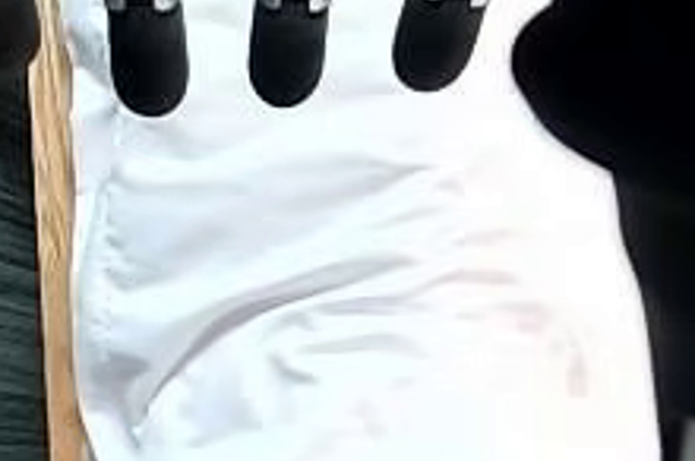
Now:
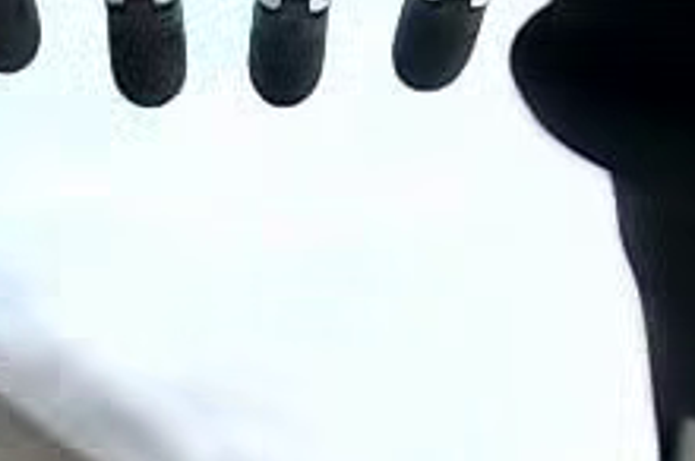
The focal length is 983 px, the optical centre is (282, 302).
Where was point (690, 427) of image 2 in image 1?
on the gripper
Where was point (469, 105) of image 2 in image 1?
out of view
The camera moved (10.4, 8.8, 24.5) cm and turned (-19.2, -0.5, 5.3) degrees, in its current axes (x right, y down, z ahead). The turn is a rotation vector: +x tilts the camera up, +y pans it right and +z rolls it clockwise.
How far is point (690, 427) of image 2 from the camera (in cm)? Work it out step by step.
Same point in image 1: it moves with the camera, so can't triangulate
Depth ≈ 7.6 cm
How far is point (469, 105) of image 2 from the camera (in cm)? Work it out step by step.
Same point in image 1: out of view, so can't triangulate
Depth ≈ 33.2 cm
